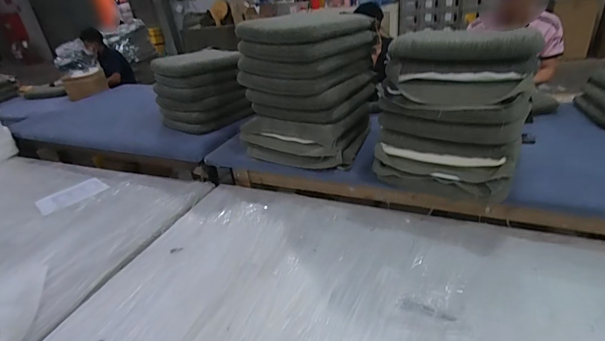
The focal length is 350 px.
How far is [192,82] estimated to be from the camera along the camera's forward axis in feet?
6.347

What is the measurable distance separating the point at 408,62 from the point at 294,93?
46.1 centimetres

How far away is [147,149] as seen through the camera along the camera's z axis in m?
1.811

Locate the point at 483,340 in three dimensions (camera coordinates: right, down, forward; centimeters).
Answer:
(44.8, 41.9, 87.0)

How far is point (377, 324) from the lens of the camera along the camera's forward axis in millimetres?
945

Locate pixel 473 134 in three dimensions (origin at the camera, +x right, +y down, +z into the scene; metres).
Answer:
(0.528, -0.112, 1.086)

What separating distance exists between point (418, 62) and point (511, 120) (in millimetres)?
322

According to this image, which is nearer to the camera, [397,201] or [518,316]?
[518,316]

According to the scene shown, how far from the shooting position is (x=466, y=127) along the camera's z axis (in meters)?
1.092

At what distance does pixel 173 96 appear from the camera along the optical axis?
1958 millimetres

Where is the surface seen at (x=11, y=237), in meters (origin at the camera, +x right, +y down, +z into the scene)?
(-1.263, 0.289, 1.555)

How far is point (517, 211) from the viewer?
1224 mm

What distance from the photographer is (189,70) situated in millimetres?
1925

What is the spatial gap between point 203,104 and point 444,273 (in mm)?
1417

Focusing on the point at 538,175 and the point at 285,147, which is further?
the point at 285,147

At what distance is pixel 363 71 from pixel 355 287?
899 mm

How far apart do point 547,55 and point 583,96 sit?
46.2cm

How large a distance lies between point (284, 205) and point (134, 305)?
2.111 feet

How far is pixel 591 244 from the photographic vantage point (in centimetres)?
113.5

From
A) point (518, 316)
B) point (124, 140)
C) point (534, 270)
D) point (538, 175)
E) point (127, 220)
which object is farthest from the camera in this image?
point (124, 140)

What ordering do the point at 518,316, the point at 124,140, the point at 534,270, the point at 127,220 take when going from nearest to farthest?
the point at 518,316 → the point at 534,270 → the point at 127,220 → the point at 124,140

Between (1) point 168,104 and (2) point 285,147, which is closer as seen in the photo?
(2) point 285,147

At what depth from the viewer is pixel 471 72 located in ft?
3.441
